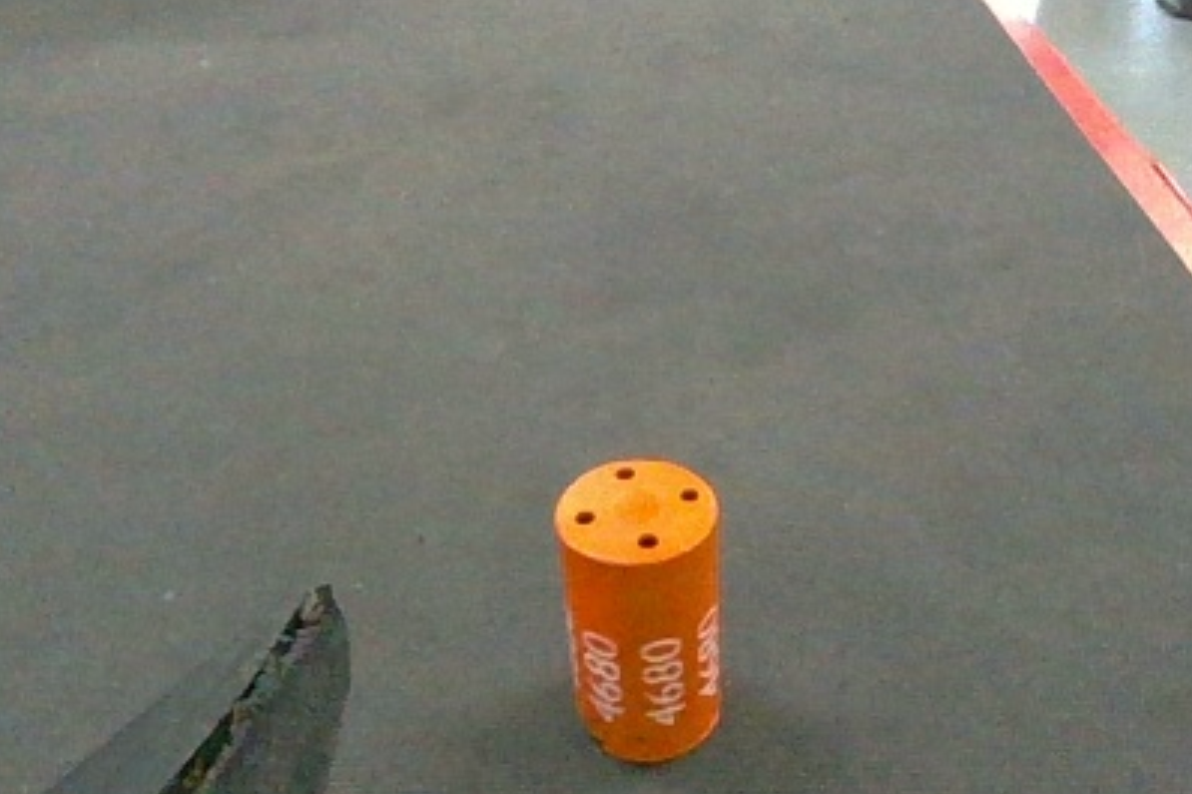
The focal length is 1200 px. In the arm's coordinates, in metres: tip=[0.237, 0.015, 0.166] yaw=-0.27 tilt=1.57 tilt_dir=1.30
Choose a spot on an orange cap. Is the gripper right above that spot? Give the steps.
Orange cap: at (636, 609)
Going straight down, the gripper lands: below the image
Error right in the image ≈ -0.032 m
Error up in the image ≈ 0.170 m
Image right, in the arm's axes = (cos(yaw), sin(yaw)) = (cos(-0.27), sin(-0.27)) = (0.964, -0.267)
Image up, in the arm's axes = (-sin(yaw), cos(yaw)) = (0.267, 0.964)
Move = error right × image right + error up × image up = -0.032 × (0.964, -0.267) + 0.170 × (0.267, 0.964) = (0.015, 0.172) m
Goal = tip + move = (0.237, 0.015) + (0.015, 0.172) = (0.252, 0.187) m
Distance to move = √(0.015² + 0.172²) = 0.173 m
Lined up (within 0.02 m)? 0.173 ≥ 0.02, so no
